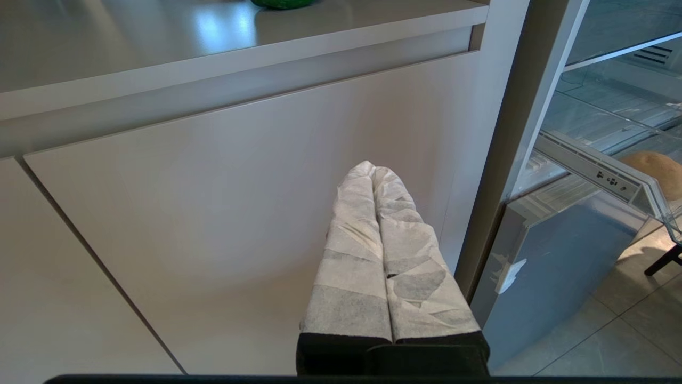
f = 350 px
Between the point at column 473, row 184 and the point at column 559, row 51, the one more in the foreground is the point at column 559, row 51.
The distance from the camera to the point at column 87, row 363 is 15 inches.
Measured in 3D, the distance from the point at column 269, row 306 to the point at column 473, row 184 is 16 inches.
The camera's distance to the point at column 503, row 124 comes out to 24 inches.
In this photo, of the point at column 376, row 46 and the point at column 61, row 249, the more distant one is the point at column 376, row 46.
